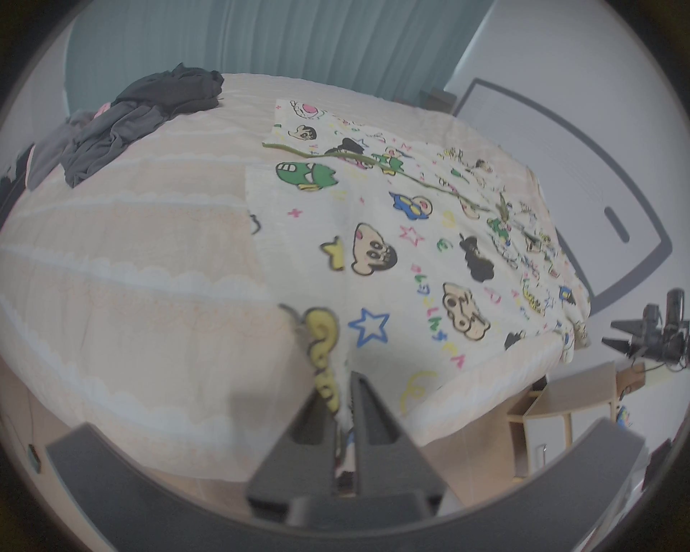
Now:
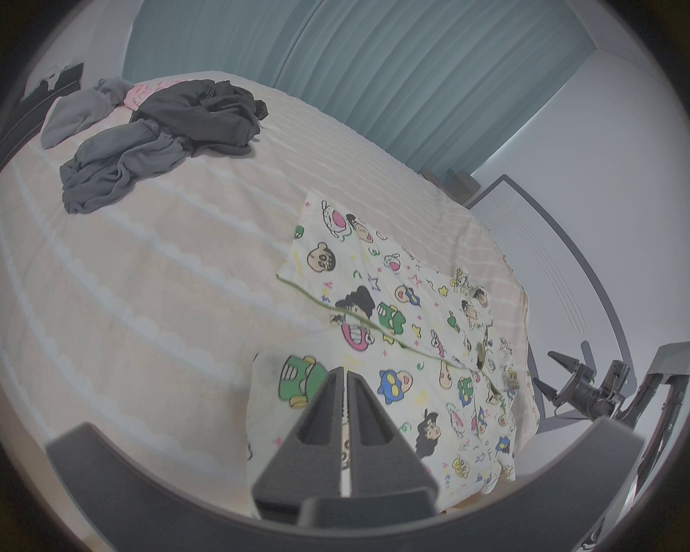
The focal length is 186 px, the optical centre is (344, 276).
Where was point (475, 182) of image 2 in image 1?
[451, 95]
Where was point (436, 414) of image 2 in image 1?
[474, 239]
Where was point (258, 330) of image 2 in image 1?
[252, 172]
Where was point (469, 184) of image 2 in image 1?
[446, 98]
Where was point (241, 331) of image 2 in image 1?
[236, 175]
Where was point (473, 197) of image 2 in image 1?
[454, 108]
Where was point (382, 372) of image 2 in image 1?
[392, 194]
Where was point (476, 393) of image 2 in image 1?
[512, 239]
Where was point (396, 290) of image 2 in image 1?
[386, 149]
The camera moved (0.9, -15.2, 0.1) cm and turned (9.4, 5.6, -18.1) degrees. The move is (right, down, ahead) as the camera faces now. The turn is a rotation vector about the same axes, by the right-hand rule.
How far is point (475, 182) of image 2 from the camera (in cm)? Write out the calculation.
Same point in image 1: (451, 95)
Lens distortion: too large to triangulate
Depth ≈ 118.6 cm
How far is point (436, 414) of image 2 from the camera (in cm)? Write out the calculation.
Same point in image 1: (474, 239)
Lens distortion: too large to triangulate
Depth ≈ 20.1 cm
